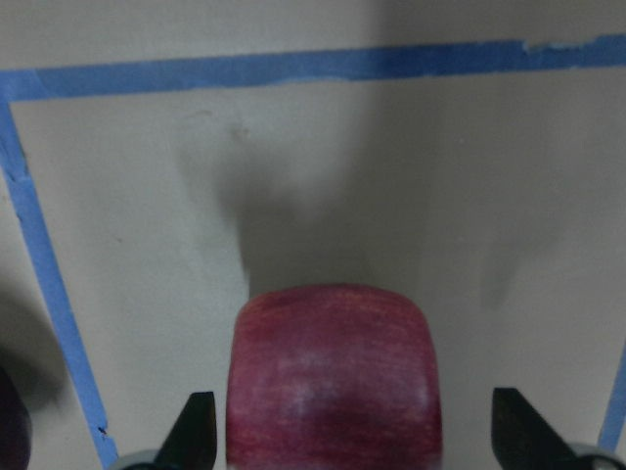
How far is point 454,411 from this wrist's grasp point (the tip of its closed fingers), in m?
0.072

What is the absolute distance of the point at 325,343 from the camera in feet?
0.434

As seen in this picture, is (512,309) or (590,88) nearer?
(590,88)

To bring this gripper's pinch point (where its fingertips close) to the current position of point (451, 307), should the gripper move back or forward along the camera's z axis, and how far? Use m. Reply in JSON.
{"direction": "forward", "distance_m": 0.023}

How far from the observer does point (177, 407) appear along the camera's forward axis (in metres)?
0.205

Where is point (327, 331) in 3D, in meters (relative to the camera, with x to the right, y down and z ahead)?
(0.003, 0.028, 0.135)

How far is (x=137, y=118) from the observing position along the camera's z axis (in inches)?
5.97

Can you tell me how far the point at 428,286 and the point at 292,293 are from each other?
60mm

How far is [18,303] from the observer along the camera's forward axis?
181 millimetres

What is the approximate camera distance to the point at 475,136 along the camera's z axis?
0.155 m

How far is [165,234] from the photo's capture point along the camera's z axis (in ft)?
0.555

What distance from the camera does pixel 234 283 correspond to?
0.178 meters

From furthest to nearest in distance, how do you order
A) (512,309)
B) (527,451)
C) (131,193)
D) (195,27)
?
(512,309), (131,193), (195,27), (527,451)

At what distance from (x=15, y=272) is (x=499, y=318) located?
0.193 m

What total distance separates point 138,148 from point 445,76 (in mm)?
105

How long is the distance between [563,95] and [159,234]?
0.487ft

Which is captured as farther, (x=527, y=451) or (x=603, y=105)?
(x=603, y=105)

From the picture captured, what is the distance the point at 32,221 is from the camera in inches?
6.56

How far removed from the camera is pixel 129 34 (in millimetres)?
141

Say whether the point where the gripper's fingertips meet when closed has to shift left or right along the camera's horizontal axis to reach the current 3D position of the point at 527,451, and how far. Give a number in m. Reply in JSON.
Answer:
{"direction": "right", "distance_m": 0.044}

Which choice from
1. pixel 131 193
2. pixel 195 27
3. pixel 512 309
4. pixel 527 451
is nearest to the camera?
pixel 527 451

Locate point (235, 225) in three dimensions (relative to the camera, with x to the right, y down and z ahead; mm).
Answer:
(-30, -4, 168)

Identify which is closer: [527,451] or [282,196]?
[527,451]

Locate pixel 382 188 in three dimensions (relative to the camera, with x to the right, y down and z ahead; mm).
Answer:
(24, -17, 162)

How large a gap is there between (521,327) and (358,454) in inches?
3.93

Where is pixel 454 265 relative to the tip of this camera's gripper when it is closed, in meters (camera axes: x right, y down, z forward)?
(0.041, -0.046, 0.015)

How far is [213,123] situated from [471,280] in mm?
113
